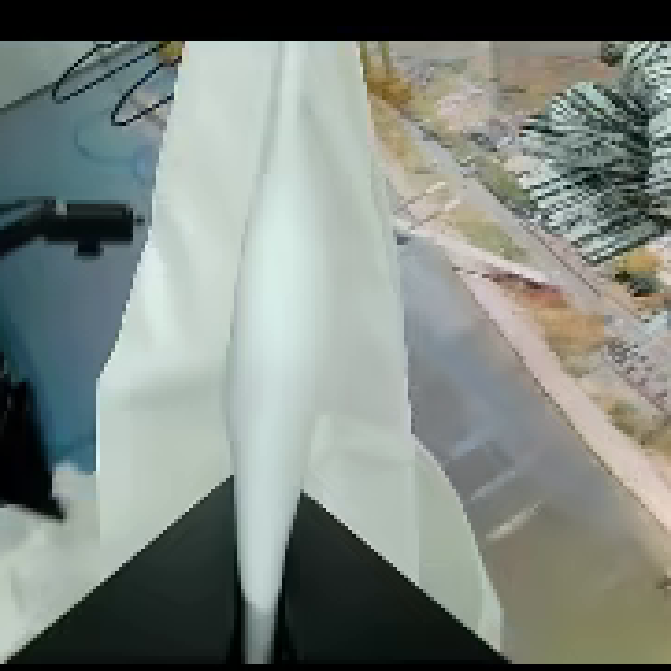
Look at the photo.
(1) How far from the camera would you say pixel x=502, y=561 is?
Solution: 18.5 inches.
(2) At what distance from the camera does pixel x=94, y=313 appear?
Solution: 28.3 inches.
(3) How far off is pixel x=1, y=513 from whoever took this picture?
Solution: 22.1 inches.
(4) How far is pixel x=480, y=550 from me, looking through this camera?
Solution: 18.8 inches.
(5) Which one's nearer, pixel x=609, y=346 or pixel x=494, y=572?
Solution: Pixel x=494, y=572.
